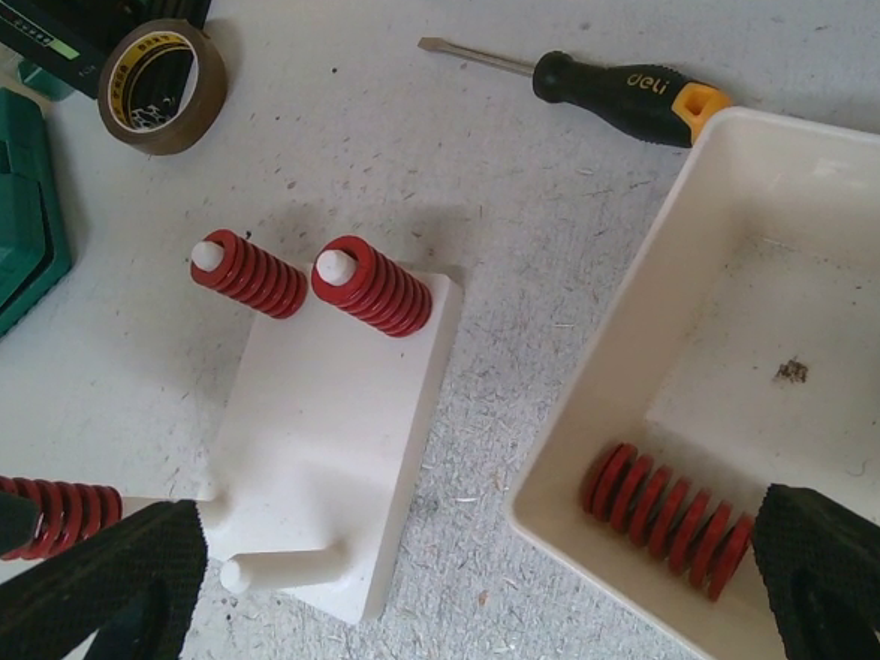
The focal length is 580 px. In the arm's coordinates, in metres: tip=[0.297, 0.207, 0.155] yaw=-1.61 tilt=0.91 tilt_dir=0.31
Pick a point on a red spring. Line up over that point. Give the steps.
Red spring: at (627, 496)
Going straight down, the gripper lands at: (612, 534)
Gap right in the picture ≈ 0.005 m
Gap up in the picture ≈ 0.012 m
Picture right, in the arm's axes = (cos(yaw), sin(yaw)) = (cos(-1.61), sin(-1.61)) = (-0.039, -0.999)
Picture up, in the arm's axes = (-sin(yaw), cos(yaw)) = (0.999, -0.039)
Move = gap right · picture right + gap up · picture up = 0.005 · (-0.039, -0.999) + 0.012 · (0.999, -0.039) = (0.012, -0.005) m
New position = tip + move = (0.297, 0.207) + (0.012, -0.005) = (0.309, 0.202) m
Distance to move = √(0.012² + (-0.005)²) = 0.013 m
Lined up before moving (within 0.02 m)? 0.013 < 0.02, so yes
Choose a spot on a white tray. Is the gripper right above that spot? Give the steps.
White tray: at (793, 243)
Going straight down, the gripper lands at: (612, 534)
Gap right in the picture ≈ 0.073 m
Gap up in the picture ≈ 0.104 m
Picture right, in the arm's axes = (cos(yaw), sin(yaw)) = (cos(-1.61), sin(-1.61)) = (-0.039, -0.999)
Picture up, in the arm's axes = (-sin(yaw), cos(yaw)) = (0.999, -0.039)
Move = gap right · picture right + gap up · picture up = 0.073 · (-0.039, -0.999) + 0.104 · (0.999, -0.039) = (0.101, -0.077) m
New position = tip + move = (0.297, 0.207) + (0.101, -0.077) = (0.398, 0.130) m
Distance to move = √(0.101² + (-0.077)²) = 0.127 m
Lined up (within 0.02 m)? 0.127 ≥ 0.02, so no
